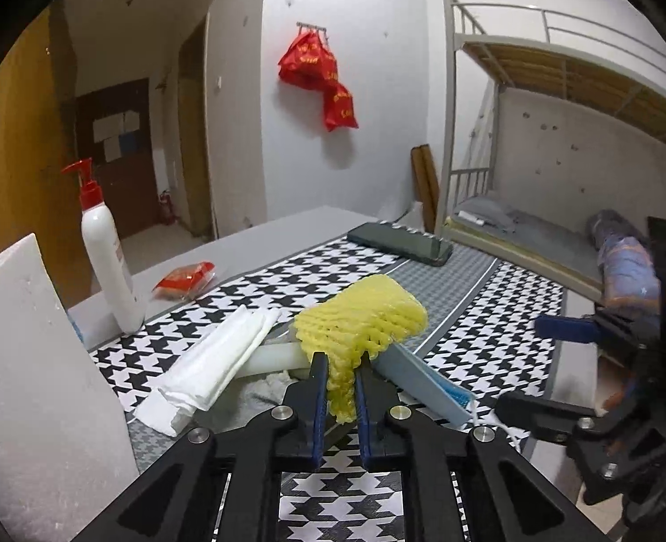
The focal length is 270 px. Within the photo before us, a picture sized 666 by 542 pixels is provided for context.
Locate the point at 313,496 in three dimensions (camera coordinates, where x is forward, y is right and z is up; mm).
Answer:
(122, -13, -134)

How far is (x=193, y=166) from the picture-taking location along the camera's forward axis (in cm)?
229.9

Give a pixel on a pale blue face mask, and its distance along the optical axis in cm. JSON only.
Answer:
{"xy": [426, 380], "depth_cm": 16.0}

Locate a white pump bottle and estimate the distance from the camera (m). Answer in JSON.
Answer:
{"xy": [107, 264], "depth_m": 0.208}

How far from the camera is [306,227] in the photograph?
506 mm

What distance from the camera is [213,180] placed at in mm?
1786

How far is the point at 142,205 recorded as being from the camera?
2.875m

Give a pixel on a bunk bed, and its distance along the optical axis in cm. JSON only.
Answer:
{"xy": [537, 229], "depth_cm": 138.9}

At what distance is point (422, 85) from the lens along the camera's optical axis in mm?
1845

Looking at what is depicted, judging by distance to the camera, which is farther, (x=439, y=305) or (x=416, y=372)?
(x=439, y=305)

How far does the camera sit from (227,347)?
0.173 m

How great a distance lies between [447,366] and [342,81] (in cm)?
165.6

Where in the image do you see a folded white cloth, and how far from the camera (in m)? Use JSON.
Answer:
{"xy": [213, 364], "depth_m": 0.153}

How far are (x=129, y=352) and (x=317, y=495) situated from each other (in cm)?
23.7

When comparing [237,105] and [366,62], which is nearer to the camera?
[237,105]

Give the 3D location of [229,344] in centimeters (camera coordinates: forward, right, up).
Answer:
(17.7, -7.3, -5.0)

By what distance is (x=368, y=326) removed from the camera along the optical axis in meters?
0.117

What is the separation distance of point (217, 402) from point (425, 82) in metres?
2.581

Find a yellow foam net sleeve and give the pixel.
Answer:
(364,320)

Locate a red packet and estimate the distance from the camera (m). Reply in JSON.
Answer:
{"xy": [185, 280], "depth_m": 0.306}

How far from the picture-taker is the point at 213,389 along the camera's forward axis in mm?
134

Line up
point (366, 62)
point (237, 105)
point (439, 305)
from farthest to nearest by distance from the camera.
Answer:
point (366, 62) > point (237, 105) > point (439, 305)

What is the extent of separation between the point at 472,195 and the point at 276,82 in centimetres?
145.8
